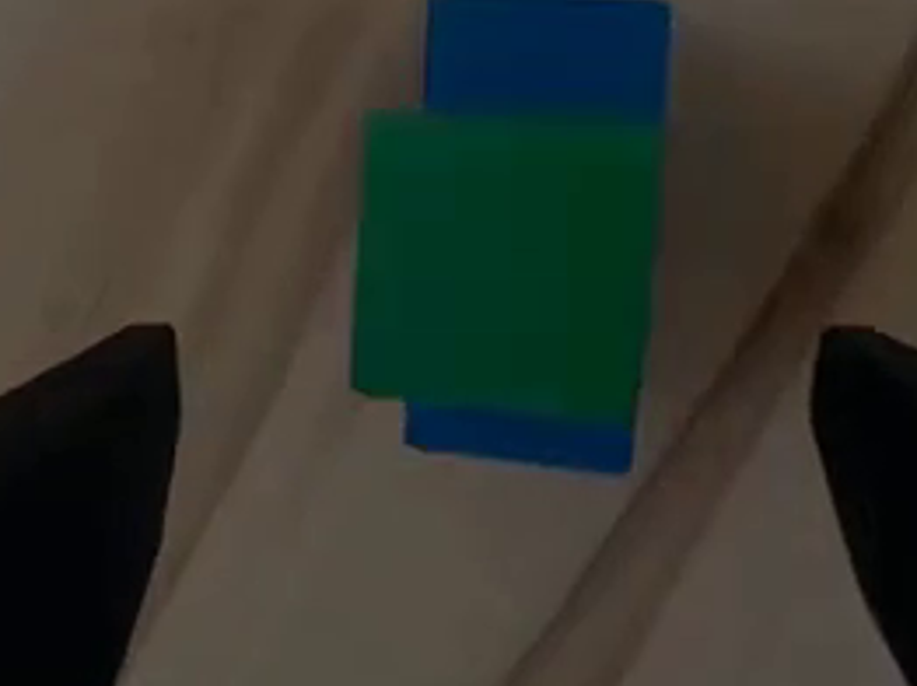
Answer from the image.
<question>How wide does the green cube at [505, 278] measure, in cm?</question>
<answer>About 3.0cm.</answer>
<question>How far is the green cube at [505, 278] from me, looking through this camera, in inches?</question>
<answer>About 4.6in.</answer>
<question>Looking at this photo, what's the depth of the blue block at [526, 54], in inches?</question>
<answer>That's 5.5in.</answer>
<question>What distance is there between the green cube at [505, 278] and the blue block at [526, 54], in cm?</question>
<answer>It's about 3.5cm.</answer>
